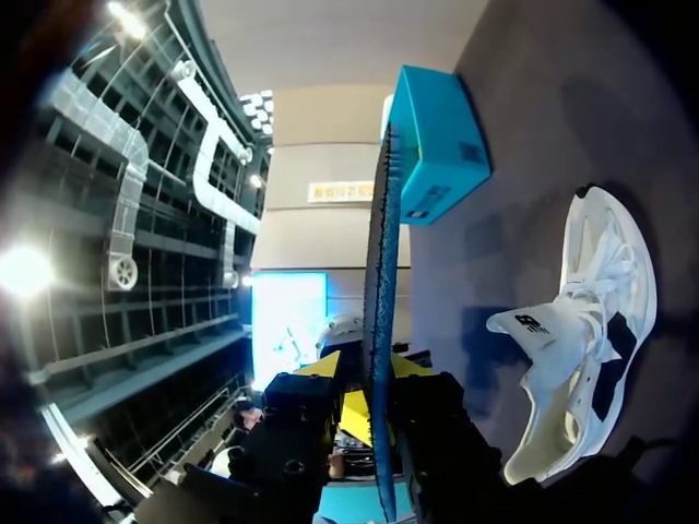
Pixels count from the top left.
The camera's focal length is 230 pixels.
1. Out of point (311, 191) and point (413, 158), which is closer in?
point (413, 158)
2. depth check: point (202, 288) vs point (272, 188), which is farther
point (202, 288)
3. Guess how far point (172, 233) is from the lens. [m]
3.85
4. What's the length of the vector from point (310, 76) to point (202, 288)? [m]
5.95
5. Less than 2 m between the lens and point (310, 76)? True or false?
true
